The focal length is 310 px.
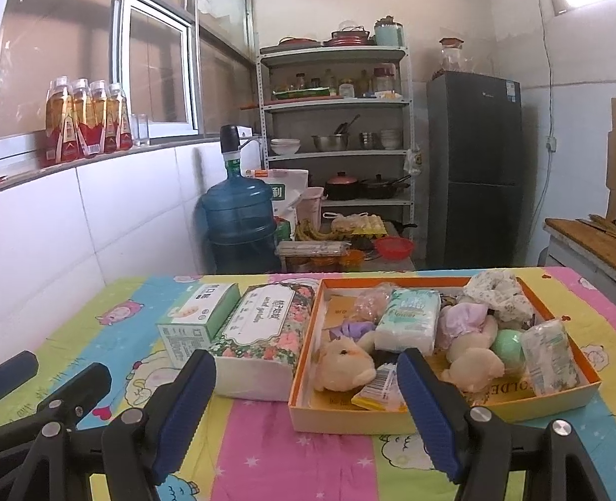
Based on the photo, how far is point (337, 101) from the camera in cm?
183.4

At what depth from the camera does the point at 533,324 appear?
0.296 m

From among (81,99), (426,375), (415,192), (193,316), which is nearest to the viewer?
(426,375)

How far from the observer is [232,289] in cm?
34.2

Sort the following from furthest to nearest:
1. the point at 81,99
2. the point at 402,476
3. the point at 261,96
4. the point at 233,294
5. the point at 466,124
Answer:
the point at 261,96 → the point at 466,124 → the point at 81,99 → the point at 233,294 → the point at 402,476

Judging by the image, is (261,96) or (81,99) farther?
(261,96)

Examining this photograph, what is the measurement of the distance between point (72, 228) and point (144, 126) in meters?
0.400

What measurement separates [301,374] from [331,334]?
0.227 feet

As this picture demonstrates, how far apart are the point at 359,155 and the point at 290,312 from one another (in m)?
1.887

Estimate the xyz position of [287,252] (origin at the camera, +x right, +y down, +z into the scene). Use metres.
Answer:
(-0.075, 0.008, 1.130)

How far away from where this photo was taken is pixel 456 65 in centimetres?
169.7

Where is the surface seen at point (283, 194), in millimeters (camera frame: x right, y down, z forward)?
(-118, -267, 1438)

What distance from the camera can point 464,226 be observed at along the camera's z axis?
5.959 ft

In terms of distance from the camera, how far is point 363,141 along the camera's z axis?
2.124m

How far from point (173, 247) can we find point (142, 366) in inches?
24.87

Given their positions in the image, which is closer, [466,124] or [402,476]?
[402,476]

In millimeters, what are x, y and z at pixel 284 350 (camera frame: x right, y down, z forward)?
(-20, 85, 250)

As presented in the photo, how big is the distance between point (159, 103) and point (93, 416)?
3.823ft

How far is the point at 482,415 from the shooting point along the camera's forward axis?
6.9cm

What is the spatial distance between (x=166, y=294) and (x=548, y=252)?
4.469ft

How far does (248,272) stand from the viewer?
112.9 centimetres

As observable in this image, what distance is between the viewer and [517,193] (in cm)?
169.9
